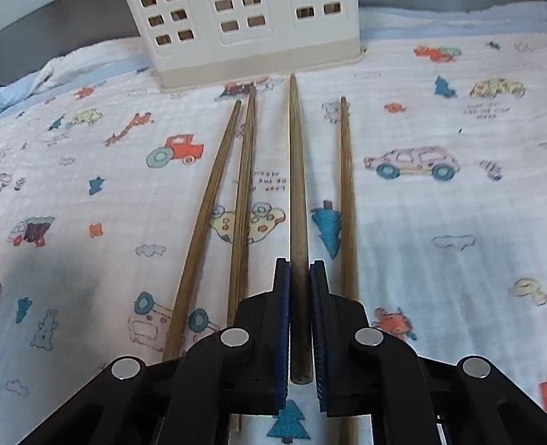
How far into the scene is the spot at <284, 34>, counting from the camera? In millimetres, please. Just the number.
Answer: 253
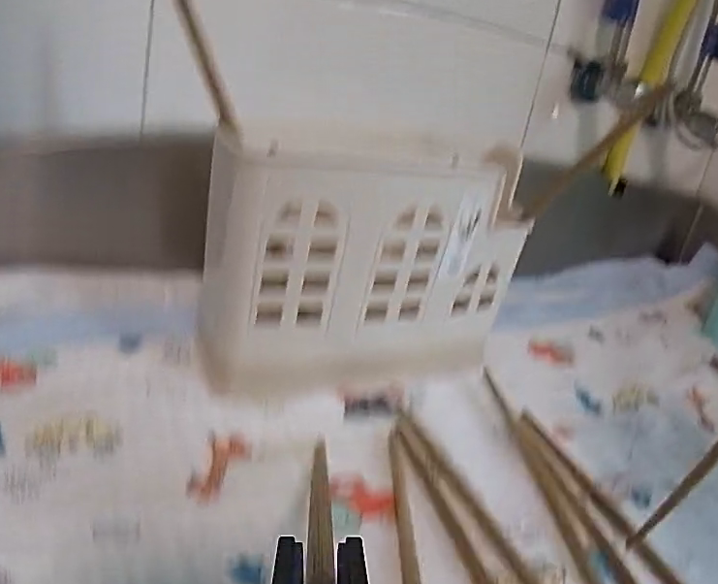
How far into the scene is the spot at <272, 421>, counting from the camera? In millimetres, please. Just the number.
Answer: 315
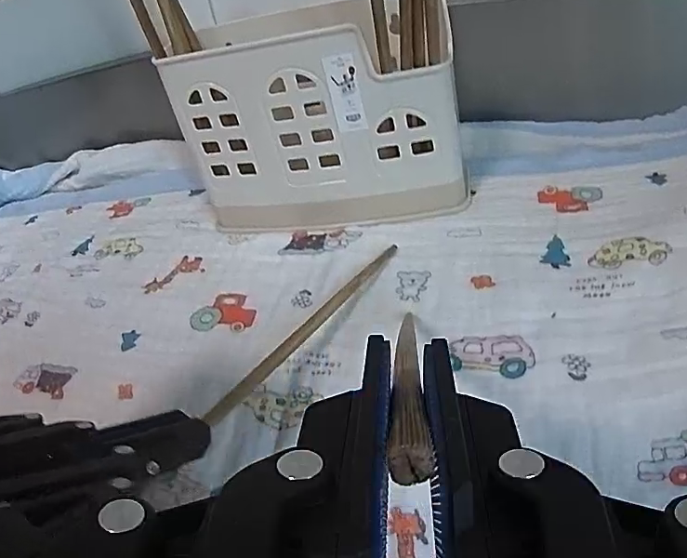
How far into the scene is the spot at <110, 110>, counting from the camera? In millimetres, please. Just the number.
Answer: 534
